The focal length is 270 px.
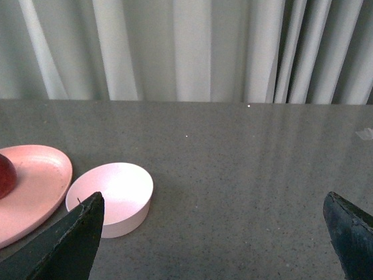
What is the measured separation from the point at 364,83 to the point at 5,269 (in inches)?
30.87

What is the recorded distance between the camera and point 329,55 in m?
0.620

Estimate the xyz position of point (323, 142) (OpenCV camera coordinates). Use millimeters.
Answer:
(289, 6, 555)

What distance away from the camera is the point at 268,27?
1.924 feet

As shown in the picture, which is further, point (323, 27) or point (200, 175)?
point (323, 27)

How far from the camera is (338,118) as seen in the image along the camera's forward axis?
64.8 centimetres

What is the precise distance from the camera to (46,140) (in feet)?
1.907

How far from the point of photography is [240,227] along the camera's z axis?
1.238ft

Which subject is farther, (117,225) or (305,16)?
(305,16)

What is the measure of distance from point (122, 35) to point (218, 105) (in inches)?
11.73

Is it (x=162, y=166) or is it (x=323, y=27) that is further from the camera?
(x=323, y=27)

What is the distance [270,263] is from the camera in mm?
331

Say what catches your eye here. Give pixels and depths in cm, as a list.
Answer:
- bowl (112,198): 42.4 cm
- plate (37,183): 45.9 cm

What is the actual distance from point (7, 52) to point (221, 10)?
0.572 meters

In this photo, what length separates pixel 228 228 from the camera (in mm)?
377

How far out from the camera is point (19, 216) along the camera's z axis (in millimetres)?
398

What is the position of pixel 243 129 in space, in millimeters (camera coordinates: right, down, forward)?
(130, -23, 606)

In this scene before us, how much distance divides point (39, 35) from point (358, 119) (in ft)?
2.636
